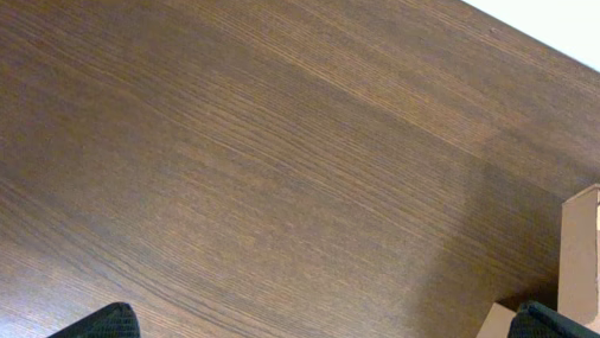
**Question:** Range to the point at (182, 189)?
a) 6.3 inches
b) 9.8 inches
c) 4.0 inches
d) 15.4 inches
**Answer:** d

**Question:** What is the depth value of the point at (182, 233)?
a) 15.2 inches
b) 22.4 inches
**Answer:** a

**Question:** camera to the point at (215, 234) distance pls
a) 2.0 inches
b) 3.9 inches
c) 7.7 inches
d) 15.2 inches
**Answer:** d

